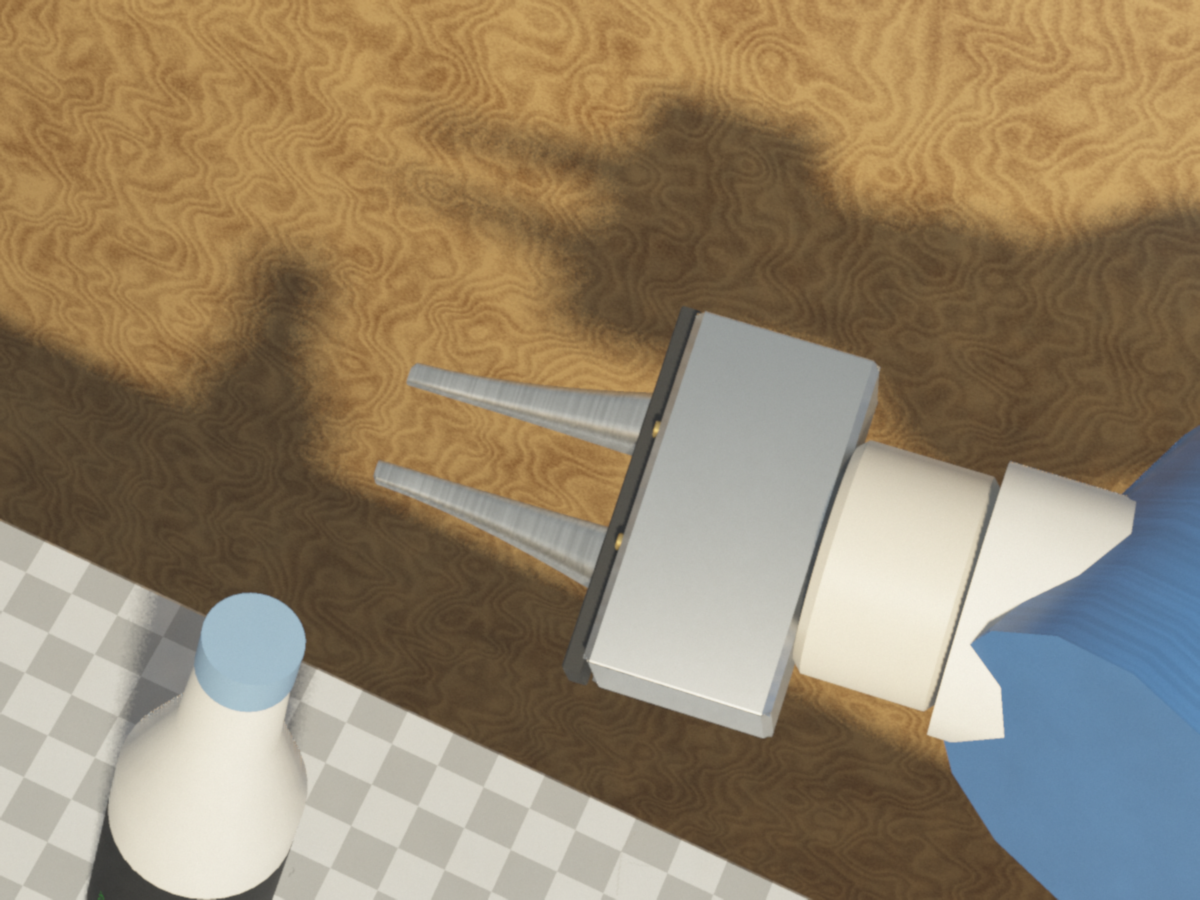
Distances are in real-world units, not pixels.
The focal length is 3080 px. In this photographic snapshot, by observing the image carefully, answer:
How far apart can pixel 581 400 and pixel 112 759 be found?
30.9 centimetres

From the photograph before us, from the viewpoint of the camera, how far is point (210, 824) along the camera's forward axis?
0.935 metres

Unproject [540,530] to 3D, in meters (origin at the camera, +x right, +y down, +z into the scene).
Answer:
(-0.017, 0.023, 0.876)

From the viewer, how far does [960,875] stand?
1500mm

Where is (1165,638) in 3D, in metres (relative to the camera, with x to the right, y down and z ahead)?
(0.147, 0.049, 0.799)

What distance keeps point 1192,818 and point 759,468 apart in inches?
6.05

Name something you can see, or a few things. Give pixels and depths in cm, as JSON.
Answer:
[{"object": "bottle", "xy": [211, 770], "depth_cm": 92.1}]

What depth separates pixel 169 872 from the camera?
0.953 meters

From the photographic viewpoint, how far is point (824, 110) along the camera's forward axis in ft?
3.706

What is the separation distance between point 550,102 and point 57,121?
0.244 m

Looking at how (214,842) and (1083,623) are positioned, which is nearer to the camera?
(1083,623)

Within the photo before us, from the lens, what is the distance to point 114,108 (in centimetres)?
128.3

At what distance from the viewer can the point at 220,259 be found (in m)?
1.337

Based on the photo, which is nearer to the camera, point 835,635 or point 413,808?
point 835,635

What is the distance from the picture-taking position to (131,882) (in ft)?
3.191

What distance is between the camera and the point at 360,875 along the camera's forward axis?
3.636ft

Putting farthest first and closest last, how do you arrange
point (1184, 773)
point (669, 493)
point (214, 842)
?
point (214, 842), point (669, 493), point (1184, 773)

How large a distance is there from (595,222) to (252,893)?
35.7 cm
